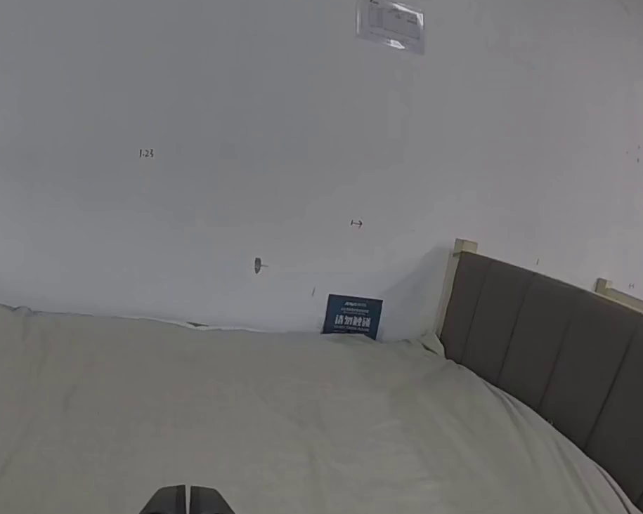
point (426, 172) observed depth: 122.4 centimeters
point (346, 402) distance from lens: 72.8 centimeters
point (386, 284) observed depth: 123.7 centimeters
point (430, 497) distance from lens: 48.6 centimeters
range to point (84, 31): 89.8 centimeters
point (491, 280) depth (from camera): 101.0 centimeters
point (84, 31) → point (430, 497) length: 133.9 centimeters
